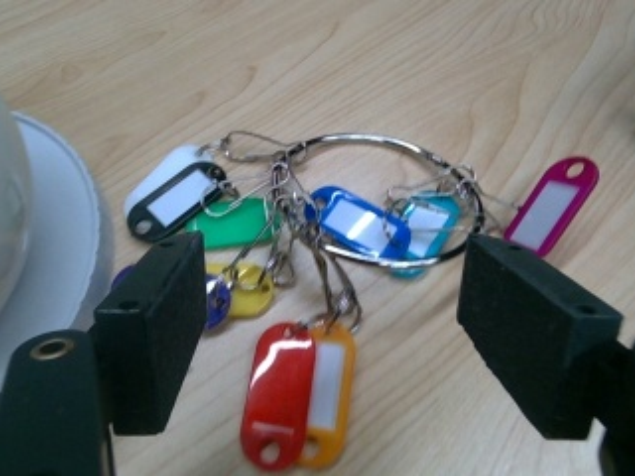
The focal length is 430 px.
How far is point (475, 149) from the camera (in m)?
0.209
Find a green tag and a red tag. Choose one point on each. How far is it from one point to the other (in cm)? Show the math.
Green tag: at (231, 229), depth ≈ 17.9 cm
Red tag: at (272, 431), depth ≈ 13.9 cm
Offset across the image ≈ 6.9 cm
Depth offset = 17.9 − 13.9 = 4.0 cm
Total distance = √(offset across the image² + depth offset²) = √(6.9² + 4.0²) = 8.0 cm
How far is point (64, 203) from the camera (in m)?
0.172
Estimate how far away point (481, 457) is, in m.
0.141
